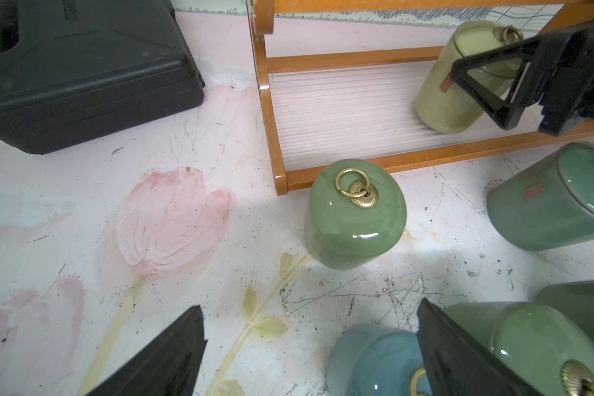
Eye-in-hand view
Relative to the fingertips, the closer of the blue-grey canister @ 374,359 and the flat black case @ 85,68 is the blue-grey canister.
